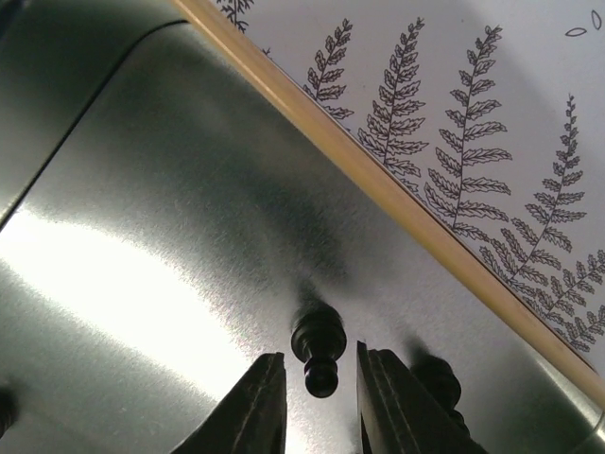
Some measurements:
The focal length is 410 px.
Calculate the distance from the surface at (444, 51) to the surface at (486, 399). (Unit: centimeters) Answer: 10.6 centimeters.
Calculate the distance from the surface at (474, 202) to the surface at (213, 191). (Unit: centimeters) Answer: 7.2 centimeters.
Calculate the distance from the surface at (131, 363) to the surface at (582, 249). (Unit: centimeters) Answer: 13.9 centimeters.
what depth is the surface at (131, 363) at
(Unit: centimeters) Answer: 12.2 centimeters.
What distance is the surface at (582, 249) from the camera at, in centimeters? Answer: 11.6 centimeters.
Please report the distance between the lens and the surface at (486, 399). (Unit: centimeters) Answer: 12.7 centimeters.
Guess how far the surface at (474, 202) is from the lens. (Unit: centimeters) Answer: 11.2 centimeters.
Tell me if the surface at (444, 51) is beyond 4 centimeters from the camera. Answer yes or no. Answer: Yes.
